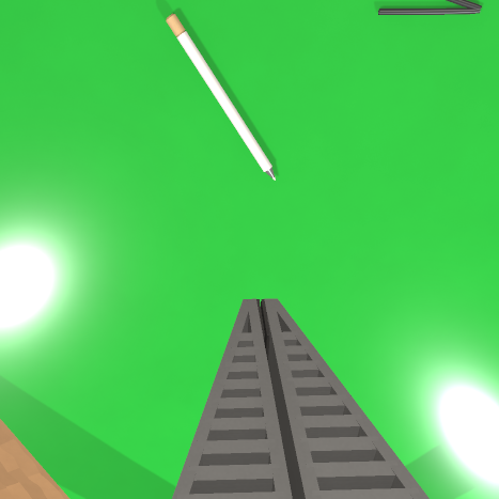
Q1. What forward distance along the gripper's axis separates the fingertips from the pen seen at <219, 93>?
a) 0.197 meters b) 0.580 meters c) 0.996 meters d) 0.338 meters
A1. a

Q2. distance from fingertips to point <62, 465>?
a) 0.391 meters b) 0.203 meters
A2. a

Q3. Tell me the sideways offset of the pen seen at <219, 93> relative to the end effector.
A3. left 0.006 meters

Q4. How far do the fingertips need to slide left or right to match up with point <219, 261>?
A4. left 0.005 meters

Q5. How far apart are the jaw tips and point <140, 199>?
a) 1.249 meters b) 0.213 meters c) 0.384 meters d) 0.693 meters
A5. b

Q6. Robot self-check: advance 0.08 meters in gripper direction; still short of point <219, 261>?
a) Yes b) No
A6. a

